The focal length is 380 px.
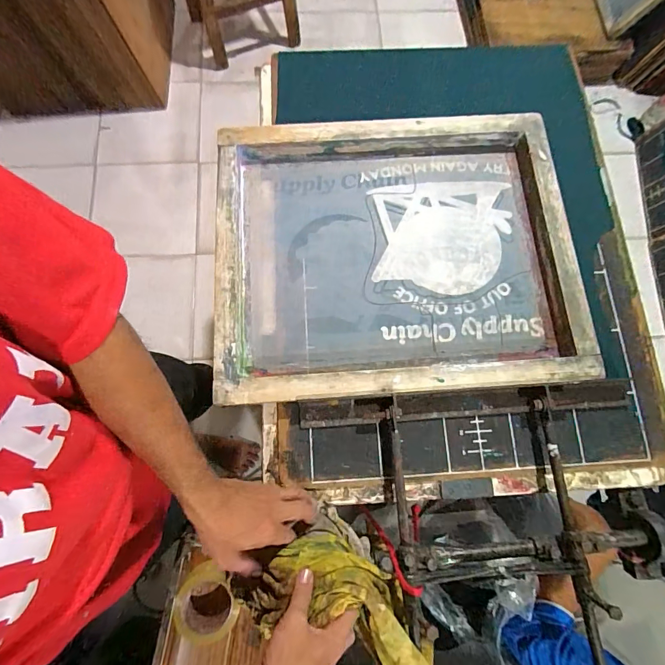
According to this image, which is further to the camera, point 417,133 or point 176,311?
point 176,311

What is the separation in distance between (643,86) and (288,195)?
77.80 inches

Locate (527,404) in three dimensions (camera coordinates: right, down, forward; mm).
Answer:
(290, 107, 563)

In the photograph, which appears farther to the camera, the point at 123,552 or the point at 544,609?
the point at 544,609

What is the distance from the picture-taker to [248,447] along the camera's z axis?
1.254 metres

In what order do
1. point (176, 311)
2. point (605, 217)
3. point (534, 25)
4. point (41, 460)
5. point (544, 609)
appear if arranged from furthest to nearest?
1. point (534, 25)
2. point (176, 311)
3. point (544, 609)
4. point (605, 217)
5. point (41, 460)

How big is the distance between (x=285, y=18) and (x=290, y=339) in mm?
1849

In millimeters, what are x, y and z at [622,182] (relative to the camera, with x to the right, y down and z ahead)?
(1271, -660, 1662)

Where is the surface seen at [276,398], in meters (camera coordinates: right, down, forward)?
(-0.081, 0.095, 0.543)

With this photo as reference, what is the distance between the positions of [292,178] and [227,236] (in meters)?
0.168

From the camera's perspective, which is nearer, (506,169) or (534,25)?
(506,169)

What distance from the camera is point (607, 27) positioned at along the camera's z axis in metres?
1.586

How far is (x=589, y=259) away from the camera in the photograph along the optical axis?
64.4 cm

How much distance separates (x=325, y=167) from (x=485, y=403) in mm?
480

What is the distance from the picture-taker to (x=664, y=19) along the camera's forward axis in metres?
1.502

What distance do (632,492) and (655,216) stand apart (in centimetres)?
149.3

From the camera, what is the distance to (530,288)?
625 mm

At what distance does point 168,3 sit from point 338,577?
2084 mm

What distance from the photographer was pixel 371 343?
599 millimetres

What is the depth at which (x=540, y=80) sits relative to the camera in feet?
2.350

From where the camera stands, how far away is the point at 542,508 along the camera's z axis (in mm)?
865

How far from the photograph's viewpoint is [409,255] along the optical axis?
636 millimetres

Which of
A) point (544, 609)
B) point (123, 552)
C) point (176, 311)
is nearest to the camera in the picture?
point (123, 552)
